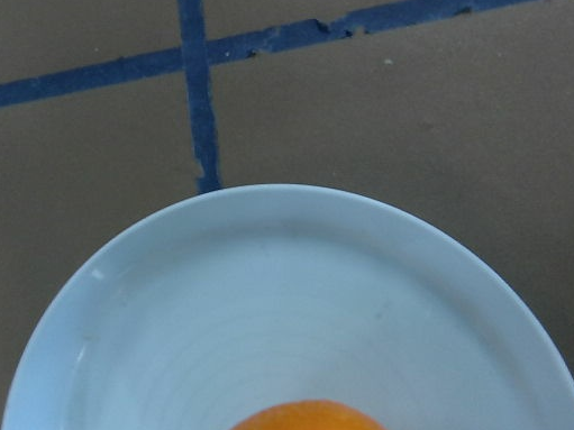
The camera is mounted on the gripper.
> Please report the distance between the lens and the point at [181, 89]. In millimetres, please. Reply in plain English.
From where the picture was taken, the point at [181, 89] is about 200 millimetres away.
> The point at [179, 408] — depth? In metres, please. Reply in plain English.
In camera coordinates, the point at [179, 408] has a depth of 0.181 metres.
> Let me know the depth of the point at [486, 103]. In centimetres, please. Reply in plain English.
The point at [486, 103] has a depth from the camera of 18.2 centimetres.
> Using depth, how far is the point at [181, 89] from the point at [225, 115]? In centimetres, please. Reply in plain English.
Straight-line distance, the point at [181, 89] to the point at [225, 115]: 2.1 centimetres.
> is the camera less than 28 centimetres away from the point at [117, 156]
Yes
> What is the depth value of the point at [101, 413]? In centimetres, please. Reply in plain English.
The distance from the camera to the point at [101, 413] is 18.4 centimetres.
